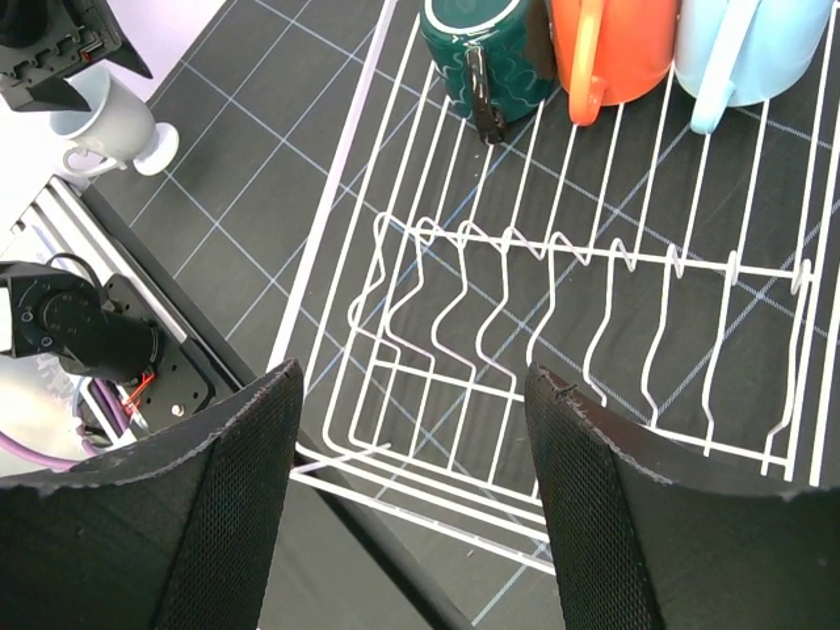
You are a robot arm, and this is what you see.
Operator: Still short of the dish rack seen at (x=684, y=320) after the jaws advance 0.1 metres straight ahead?
Robot: yes
Operator: how far sideways is the dish rack from the tool tip
(Unit: metres)
Robot: 0.177 metres to the right
